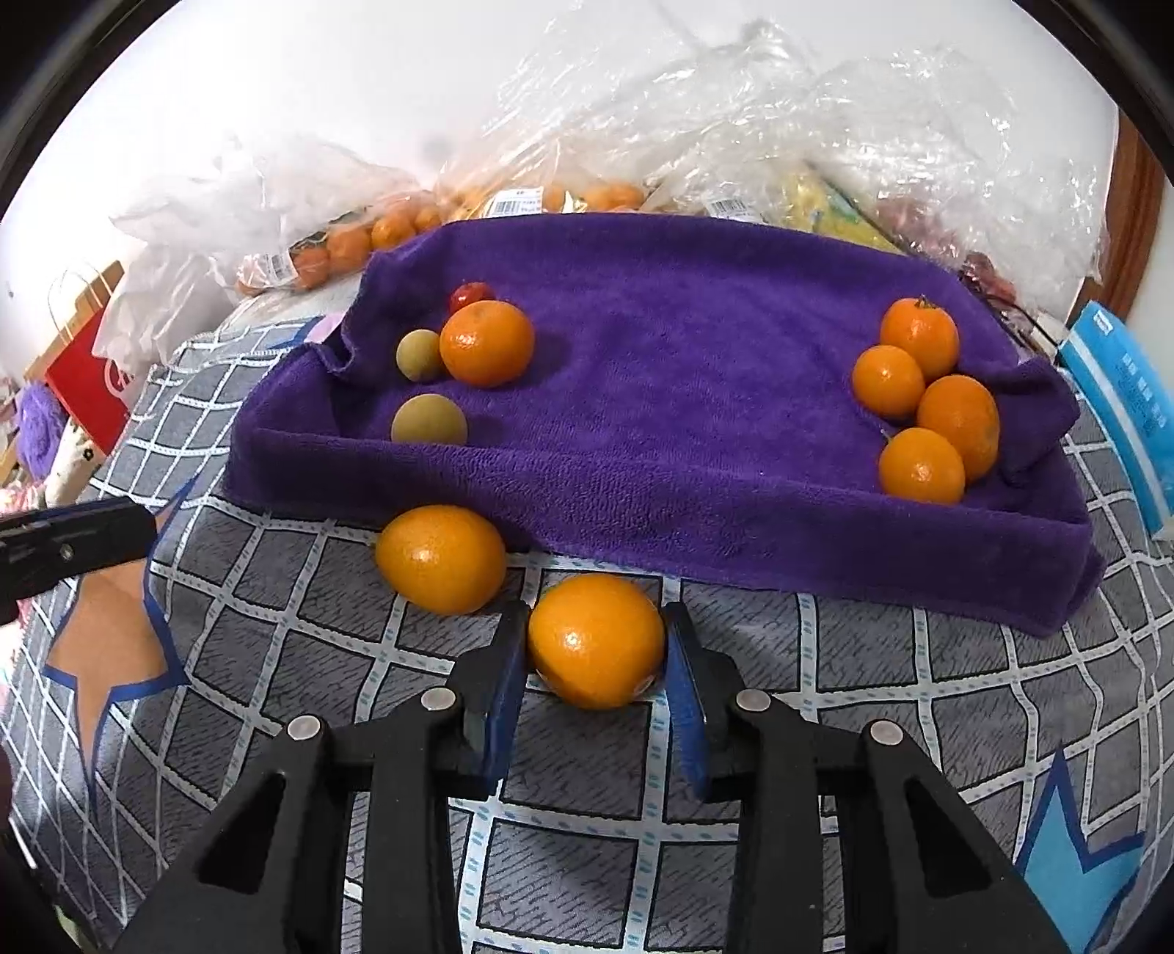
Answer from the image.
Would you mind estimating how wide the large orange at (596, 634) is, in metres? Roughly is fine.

Somewhere near 0.03 m.

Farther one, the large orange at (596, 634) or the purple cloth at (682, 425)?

The purple cloth, it's more distant.

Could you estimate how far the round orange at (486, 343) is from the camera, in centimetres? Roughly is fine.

Estimated at 17 cm.

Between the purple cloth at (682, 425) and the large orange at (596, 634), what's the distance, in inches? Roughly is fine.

approx 4 in

